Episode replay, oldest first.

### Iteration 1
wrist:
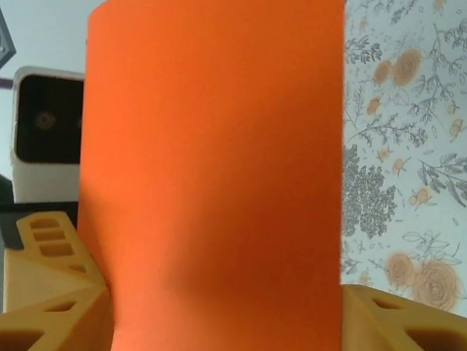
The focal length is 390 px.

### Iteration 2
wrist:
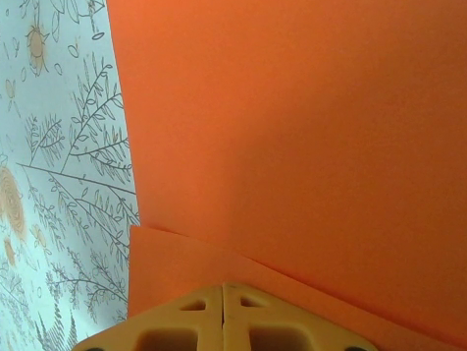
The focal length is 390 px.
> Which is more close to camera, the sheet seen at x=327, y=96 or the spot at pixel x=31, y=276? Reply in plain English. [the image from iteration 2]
The sheet seen at x=327, y=96, it seems.
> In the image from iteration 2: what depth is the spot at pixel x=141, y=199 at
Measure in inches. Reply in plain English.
The depth is 4.5 inches.
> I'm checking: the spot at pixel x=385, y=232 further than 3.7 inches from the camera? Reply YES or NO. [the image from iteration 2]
NO.
